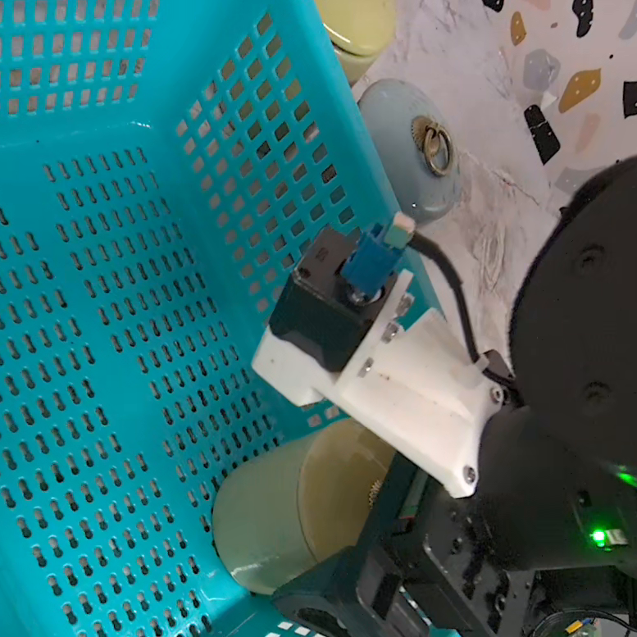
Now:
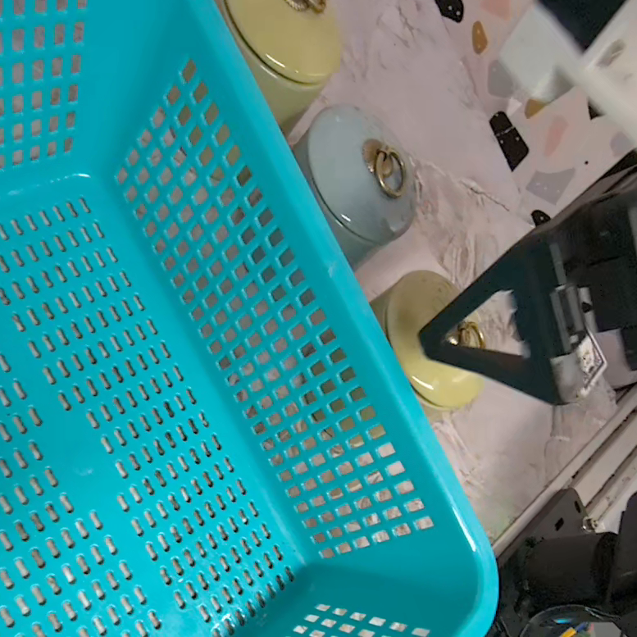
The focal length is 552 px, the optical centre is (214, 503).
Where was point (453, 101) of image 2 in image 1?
[490, 89]
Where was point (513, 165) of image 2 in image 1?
[545, 159]
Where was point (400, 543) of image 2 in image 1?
hidden
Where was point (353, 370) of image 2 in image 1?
hidden
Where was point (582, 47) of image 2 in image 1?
moved
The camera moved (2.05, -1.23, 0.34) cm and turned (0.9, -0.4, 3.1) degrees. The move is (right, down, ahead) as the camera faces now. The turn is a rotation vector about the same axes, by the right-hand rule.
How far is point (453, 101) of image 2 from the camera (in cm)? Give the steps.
Match in image 1: (490, 89)
Lens distortion: small, but non-square pixels can throw off triangulation
Depth ≈ 52.9 cm
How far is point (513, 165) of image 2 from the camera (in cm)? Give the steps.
Match in image 1: (545, 159)
Lens distortion: small, but non-square pixels can throw off triangulation
Depth ≈ 60.2 cm
